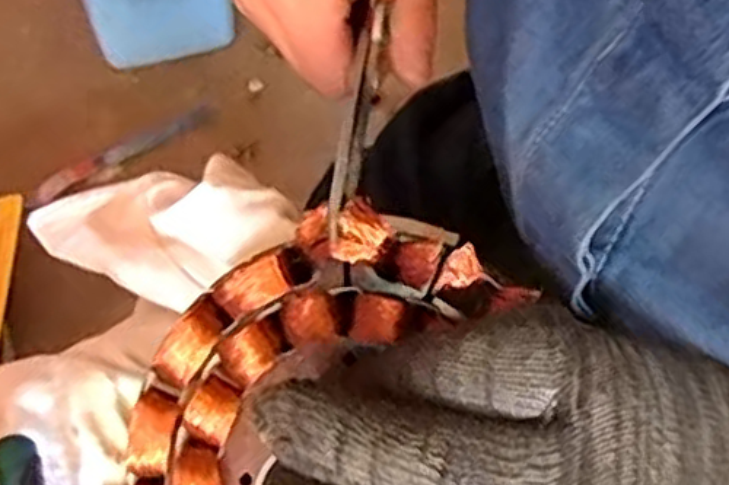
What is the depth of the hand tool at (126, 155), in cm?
91.5
